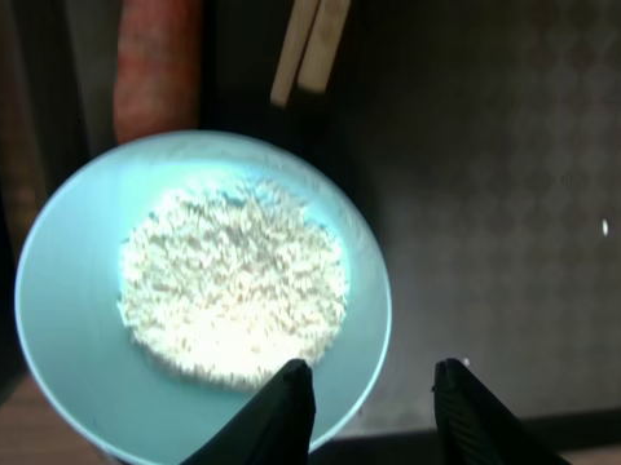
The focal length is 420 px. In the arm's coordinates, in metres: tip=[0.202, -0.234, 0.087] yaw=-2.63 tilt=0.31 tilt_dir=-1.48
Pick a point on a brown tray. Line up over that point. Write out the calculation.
Brown tray: at (560, 194)
Spot straight below the gripper: (340, 276)
Error right in the image ≈ 0.100 m
Error up in the image ≈ 0.035 m
Image right, in the arm's axes = (cos(yaw), sin(yaw)) = (cos(-2.63), sin(-2.63)) = (-0.872, -0.490)
Image up, in the arm's axes = (-sin(yaw), cos(yaw)) = (0.490, -0.872)
Move = error right × image right + error up × image up = 0.100 × (-0.872, -0.490) + 0.035 × (0.490, -0.872) = (-0.070, -0.080) m
Goal = tip + move = (0.202, -0.234) + (-0.070, -0.080) = (0.132, -0.314) m
Length of the move = √((-0.070)² + (-0.080)²) = 0.106 m
Lined up to begin with (within 0.02 m)? 0.106 ≥ 0.02, so no
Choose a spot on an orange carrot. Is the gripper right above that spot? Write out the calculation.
Orange carrot: at (153, 65)
Spot straight below the gripper: (340, 276)
Error right in the image ≈ -0.064 m
Error up in the image ≈ 0.080 m
Image right, in the arm's axes = (cos(yaw), sin(yaw)) = (cos(-2.63), sin(-2.63)) = (-0.872, -0.490)
Image up, in the arm's axes = (-sin(yaw), cos(yaw)) = (0.490, -0.872)
Move = error right × image right + error up × image up = -0.064 × (-0.872, -0.490) + 0.080 × (0.490, -0.872) = (0.095, -0.038) m
Goal = tip + move = (0.202, -0.234) + (0.095, -0.038) = (0.297, -0.272) m
Length of the move = √(0.095² + (-0.038)²) = 0.102 m
Lined up (within 0.02 m)? 0.102 ≥ 0.02, so no
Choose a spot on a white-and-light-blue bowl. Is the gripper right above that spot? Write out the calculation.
White-and-light-blue bowl: at (64, 279)
Spot straight below the gripper: (340, 276)
Error right in the image ≈ -0.097 m
Error up in the image ≈ 0.007 m
Image right, in the arm's axes = (cos(yaw), sin(yaw)) = (cos(-2.63), sin(-2.63)) = (-0.872, -0.490)
Image up, in the arm's axes = (-sin(yaw), cos(yaw)) = (0.490, -0.872)
Move = error right × image right + error up × image up = -0.097 × (-0.872, -0.490) + 0.007 × (0.490, -0.872) = (0.088, 0.041) m
Goal = tip + move = (0.202, -0.234) + (0.088, 0.041) = (0.290, -0.193) m
Length of the move = √(0.088² + 0.041²) = 0.097 m
Lined up (within 0.02 m)? 0.097 ≥ 0.02, so no
